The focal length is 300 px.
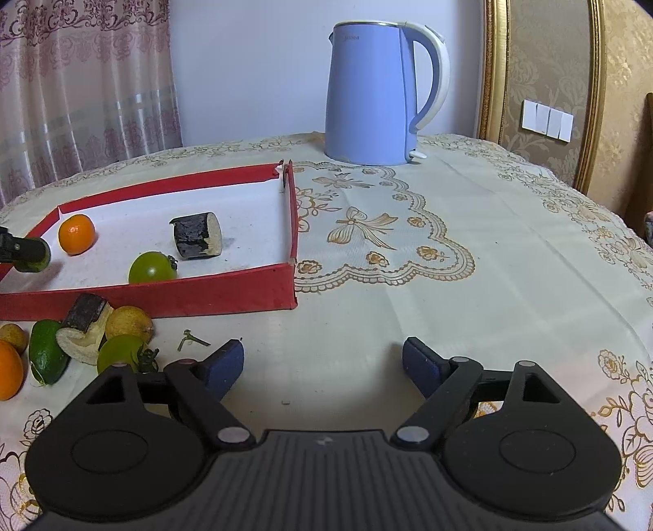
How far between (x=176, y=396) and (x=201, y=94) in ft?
4.42

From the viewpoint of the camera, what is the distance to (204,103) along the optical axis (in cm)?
107.8

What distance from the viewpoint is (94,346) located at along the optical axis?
0.14 metres

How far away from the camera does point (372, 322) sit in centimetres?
18.2

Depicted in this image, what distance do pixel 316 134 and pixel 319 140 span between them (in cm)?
6.1

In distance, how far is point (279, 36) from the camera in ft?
2.78

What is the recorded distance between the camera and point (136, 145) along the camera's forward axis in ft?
3.39

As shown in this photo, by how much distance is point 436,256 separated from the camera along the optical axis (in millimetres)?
237

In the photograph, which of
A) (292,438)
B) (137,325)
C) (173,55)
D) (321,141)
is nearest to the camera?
(292,438)

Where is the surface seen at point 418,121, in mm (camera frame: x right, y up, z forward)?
(140, 223, 398)

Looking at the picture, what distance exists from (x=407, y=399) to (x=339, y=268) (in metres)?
0.12

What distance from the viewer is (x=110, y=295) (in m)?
0.16

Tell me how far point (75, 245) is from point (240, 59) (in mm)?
1060

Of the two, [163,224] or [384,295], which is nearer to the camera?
[384,295]

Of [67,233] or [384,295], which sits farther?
[67,233]

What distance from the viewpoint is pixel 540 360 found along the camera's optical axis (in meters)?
0.15

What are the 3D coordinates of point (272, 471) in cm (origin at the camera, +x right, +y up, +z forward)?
(-0.9, -3.6, 4.6)

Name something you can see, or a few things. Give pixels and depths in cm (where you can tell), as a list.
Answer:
- yellowish round fruit [128, 324]: 14.6 cm
- tablecloth [449, 286]: 20.7 cm
- green avocado-like fruit [47, 351]
